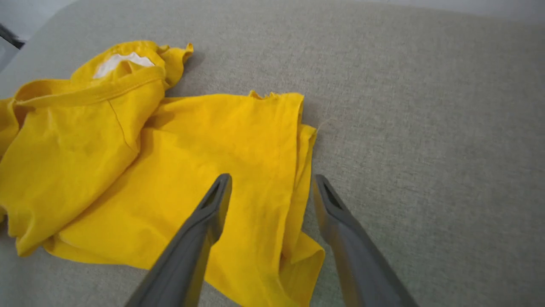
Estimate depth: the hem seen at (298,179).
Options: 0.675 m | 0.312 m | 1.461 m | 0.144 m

0.144 m

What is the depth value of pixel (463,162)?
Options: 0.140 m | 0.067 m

0.140 m

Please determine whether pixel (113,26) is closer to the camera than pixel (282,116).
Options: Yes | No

No

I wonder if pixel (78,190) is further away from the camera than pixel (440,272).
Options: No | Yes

Yes

